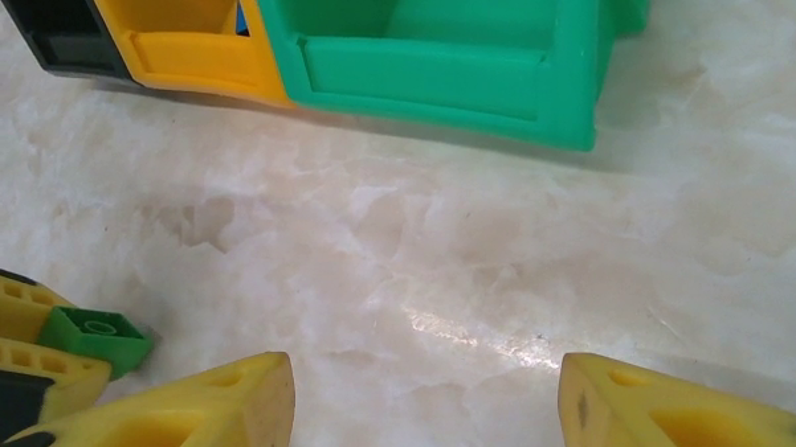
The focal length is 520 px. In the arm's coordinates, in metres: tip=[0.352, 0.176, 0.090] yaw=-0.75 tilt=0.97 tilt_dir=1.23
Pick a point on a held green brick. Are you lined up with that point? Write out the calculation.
Held green brick: pixel (93, 333)
Where the gripper would land if lowered vertically: (556, 389)
Gap right in the image: about -0.195 m
Gap up in the image: about 0.025 m
Image right, in the arm's axes = (cos(yaw), sin(yaw)) = (cos(-0.75), sin(-0.75)) = (0.732, -0.682)
Image up, in the arm's axes = (-sin(yaw), cos(yaw)) = (0.682, 0.732)
Move = gap right * image right + gap up * image up = -0.195 * (0.732, -0.682) + 0.025 * (0.682, 0.732) = (-0.126, 0.151) m
Goal = tip + move = (0.352, 0.176) + (-0.126, 0.151) = (0.226, 0.327) m
Distance to move = sqrt((-0.126)^2 + 0.151^2) = 0.197 m
Lined up (within 0.02 m)? 0.197 >= 0.02, so no
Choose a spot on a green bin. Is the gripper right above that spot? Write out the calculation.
Green bin: pixel (424, 78)
Where the gripper would land if lowered vertically: (556, 389)
Gap right in the image: about -0.020 m
Gap up in the image: about 0.092 m
Image right, in the arm's axes = (cos(yaw), sin(yaw)) = (cos(-0.75), sin(-0.75)) = (0.732, -0.682)
Image up, in the arm's axes = (-sin(yaw), cos(yaw)) = (0.682, 0.732)
Move = gap right * image right + gap up * image up = -0.020 * (0.732, -0.682) + 0.092 * (0.682, 0.732) = (0.048, 0.081) m
Goal = tip + move = (0.352, 0.176) + (0.048, 0.081) = (0.400, 0.257) m
Distance to move = sqrt(0.048^2 + 0.081^2) = 0.094 m
Lined up (within 0.02 m)? 0.094 >= 0.02, so no
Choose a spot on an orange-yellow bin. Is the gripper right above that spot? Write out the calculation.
Orange-yellow bin: pixel (174, 58)
Where the gripper would land if lowered vertically: (556, 389)
Gap right in the image: about -0.153 m
Gap up in the image: about 0.147 m
Image right, in the arm's axes = (cos(yaw), sin(yaw)) = (cos(-0.75), sin(-0.75)) = (0.732, -0.682)
Image up, in the arm's axes = (-sin(yaw), cos(yaw)) = (0.682, 0.732)
Move = gap right * image right + gap up * image up = -0.153 * (0.732, -0.682) + 0.147 * (0.682, 0.732) = (-0.012, 0.212) m
Goal = tip + move = (0.352, 0.176) + (-0.012, 0.212) = (0.340, 0.388) m
Distance to move = sqrt((-0.012)^2 + 0.212^2) = 0.212 m
Lined up (within 0.02 m)? 0.212 >= 0.02, so no
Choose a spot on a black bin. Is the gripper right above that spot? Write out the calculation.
Black bin: pixel (53, 7)
Where the gripper would land if lowered vertically: (556, 389)
Gap right in the image: about -0.286 m
Gap up in the image: about 0.231 m
Image right, in the arm's axes = (cos(yaw), sin(yaw)) = (cos(-0.75), sin(-0.75)) = (0.732, -0.682)
Image up, in the arm's axes = (-sin(yaw), cos(yaw)) = (0.682, 0.732)
Move = gap right * image right + gap up * image up = -0.286 * (0.732, -0.682) + 0.231 * (0.682, 0.732) = (-0.052, 0.364) m
Goal = tip + move = (0.352, 0.176) + (-0.052, 0.364) = (0.300, 0.540) m
Distance to move = sqrt((-0.052)^2 + 0.364^2) = 0.368 m
Lined up (within 0.02 m)? 0.368 >= 0.02, so no
